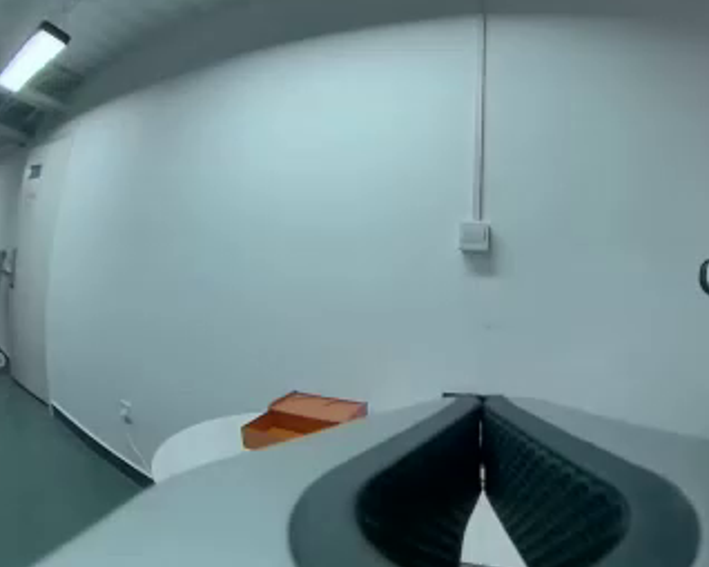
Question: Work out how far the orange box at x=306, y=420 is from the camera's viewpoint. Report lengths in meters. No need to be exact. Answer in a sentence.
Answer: The camera sees the orange box at x=306, y=420 at a depth of 0.94 m.

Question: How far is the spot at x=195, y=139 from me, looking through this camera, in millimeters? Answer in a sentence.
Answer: The spot at x=195, y=139 is at a depth of 1564 mm.

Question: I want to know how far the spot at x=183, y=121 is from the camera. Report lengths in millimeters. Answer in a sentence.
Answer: In camera coordinates, the spot at x=183, y=121 has a depth of 1620 mm.

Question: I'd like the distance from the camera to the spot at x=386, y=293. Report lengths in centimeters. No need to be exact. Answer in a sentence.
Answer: The range from the camera to the spot at x=386, y=293 is 110 cm.

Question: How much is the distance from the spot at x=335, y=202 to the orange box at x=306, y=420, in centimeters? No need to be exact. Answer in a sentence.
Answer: Going straight from the spot at x=335, y=202 to the orange box at x=306, y=420 covers 70 cm.

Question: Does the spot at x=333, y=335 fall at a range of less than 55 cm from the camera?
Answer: nope

